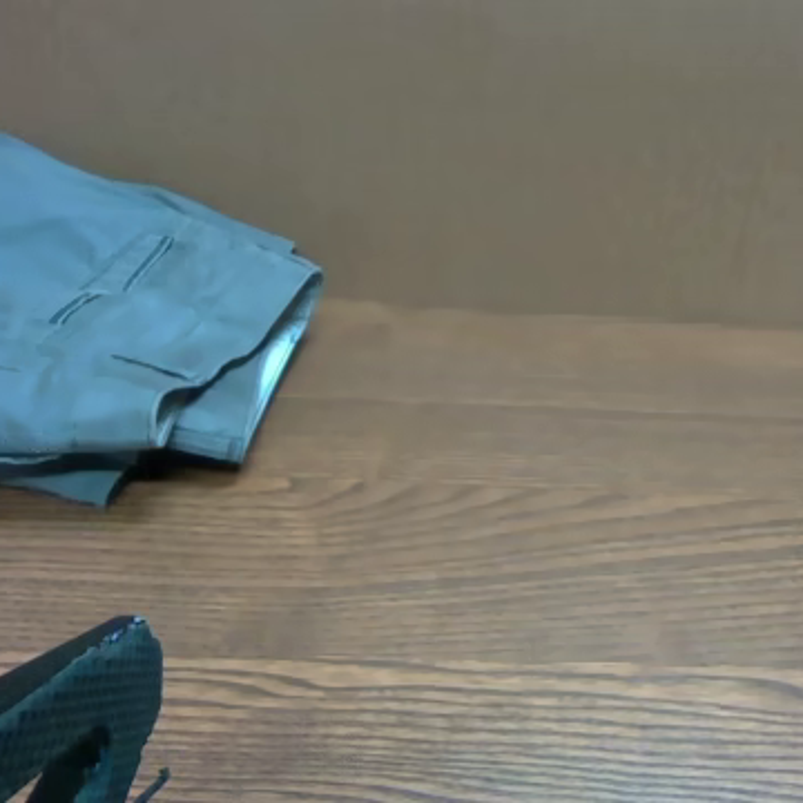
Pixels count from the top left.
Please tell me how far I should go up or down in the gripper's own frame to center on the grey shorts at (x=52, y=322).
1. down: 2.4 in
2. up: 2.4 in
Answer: 1.
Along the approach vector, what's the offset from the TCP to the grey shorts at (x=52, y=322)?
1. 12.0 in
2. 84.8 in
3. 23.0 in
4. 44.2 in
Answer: 1.
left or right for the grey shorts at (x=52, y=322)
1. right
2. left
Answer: 2.
